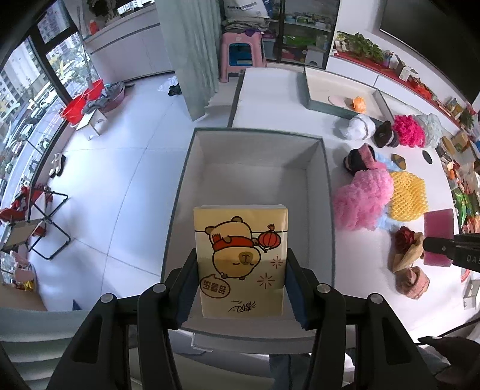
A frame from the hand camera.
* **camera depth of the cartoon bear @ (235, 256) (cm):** 9.4
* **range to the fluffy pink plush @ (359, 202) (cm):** 23.9
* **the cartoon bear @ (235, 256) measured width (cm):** 2.4
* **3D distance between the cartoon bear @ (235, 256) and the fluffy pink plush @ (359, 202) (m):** 0.232
